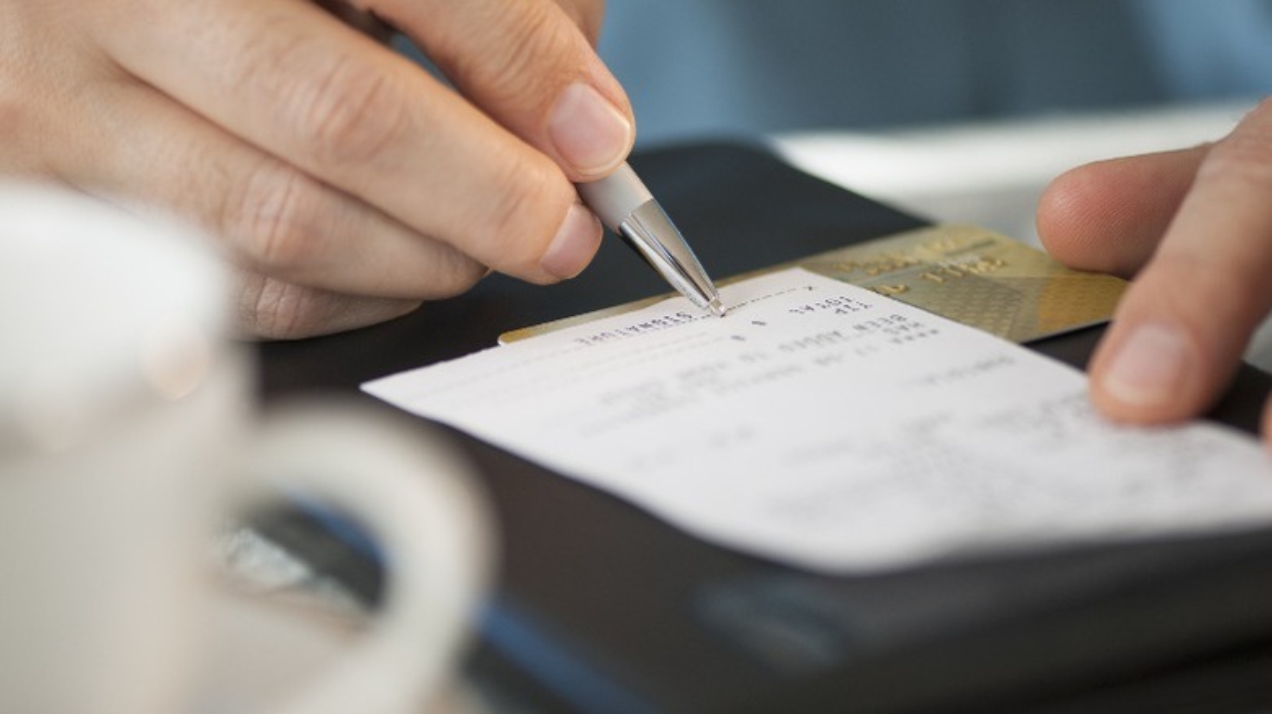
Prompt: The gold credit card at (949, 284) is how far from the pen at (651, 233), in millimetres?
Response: About 48 mm, straight-line.

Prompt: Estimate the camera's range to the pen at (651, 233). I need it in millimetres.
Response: About 381 mm.

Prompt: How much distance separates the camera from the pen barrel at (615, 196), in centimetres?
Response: Maybe 38.4 cm.

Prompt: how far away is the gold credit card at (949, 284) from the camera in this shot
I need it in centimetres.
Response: 37.8 cm from the camera.

